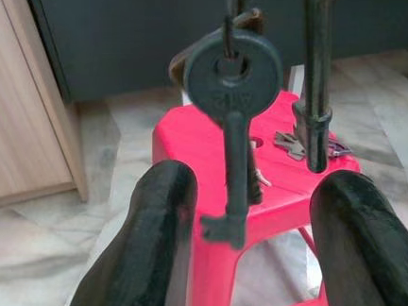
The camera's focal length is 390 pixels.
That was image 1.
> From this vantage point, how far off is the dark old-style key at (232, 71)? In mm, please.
It's roughly 111 millimetres from the lens.
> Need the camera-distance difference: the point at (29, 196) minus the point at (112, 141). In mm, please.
-242 millimetres.
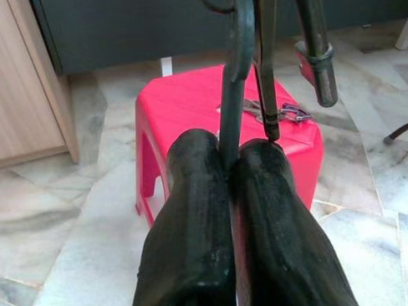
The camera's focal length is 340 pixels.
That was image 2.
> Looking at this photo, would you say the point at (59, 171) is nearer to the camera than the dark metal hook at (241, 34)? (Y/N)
N
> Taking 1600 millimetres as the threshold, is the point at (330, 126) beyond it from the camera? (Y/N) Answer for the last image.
N
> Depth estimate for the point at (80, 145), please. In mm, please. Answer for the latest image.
Roughly 1147 millimetres from the viewpoint.
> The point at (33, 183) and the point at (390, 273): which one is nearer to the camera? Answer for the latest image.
I'd say the point at (390, 273).
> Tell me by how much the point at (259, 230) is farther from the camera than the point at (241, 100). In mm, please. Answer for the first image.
I'd say 411 millimetres.
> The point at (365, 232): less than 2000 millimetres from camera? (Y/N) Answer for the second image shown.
Y
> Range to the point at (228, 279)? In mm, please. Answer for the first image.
Its depth is about 572 millimetres.
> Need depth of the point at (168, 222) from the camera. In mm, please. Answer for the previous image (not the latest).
I'd estimate 75 millimetres.
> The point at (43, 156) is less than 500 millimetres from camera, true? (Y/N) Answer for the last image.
N
